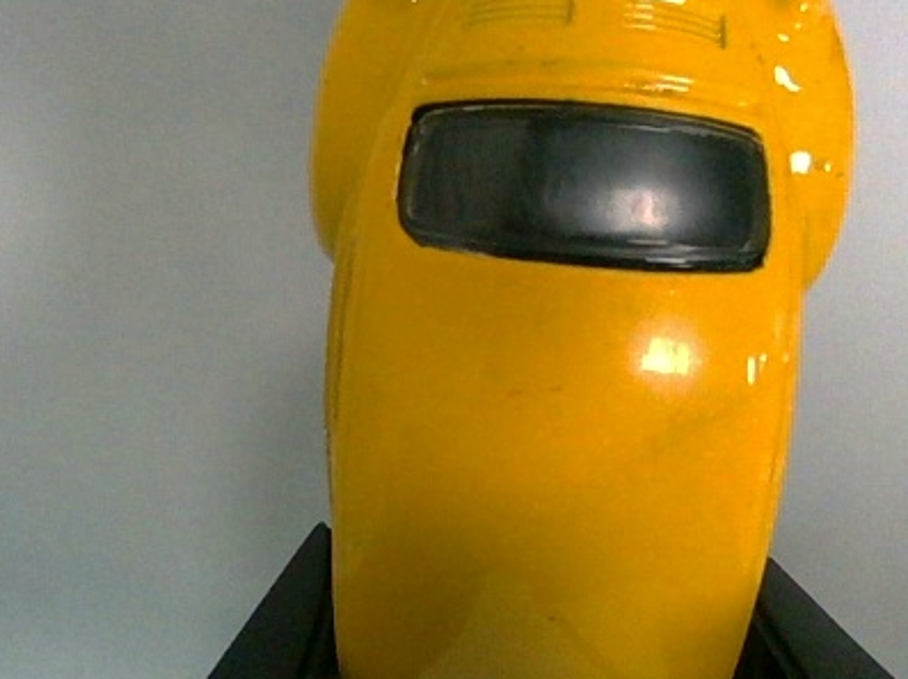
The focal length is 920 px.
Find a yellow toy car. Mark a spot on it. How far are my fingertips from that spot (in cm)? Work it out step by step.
Where the fingertips would meet: at (502, 532), depth ~ 10.2 cm
Yellow toy car: at (561, 444), depth ~ 6.8 cm
Forward = object depth - fingertip depth = 6.8 - 10.2 = -3.4 cm
Right of the fingertips ~ 0.2 cm
Down from the fingertips ~ -1.4 cm
Straight-line distance = sqrt(forward**2 + right**2 + down**2) = sqrt((-3.4)**2 + 0.2**2 + (-1.4)**2) = 3.7 cm
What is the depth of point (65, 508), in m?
0.171
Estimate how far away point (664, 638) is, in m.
0.072
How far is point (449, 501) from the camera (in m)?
0.070
